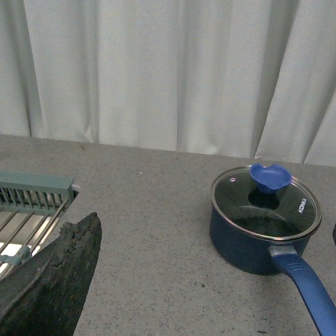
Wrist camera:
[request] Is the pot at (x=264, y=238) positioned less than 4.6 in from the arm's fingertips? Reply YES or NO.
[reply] NO
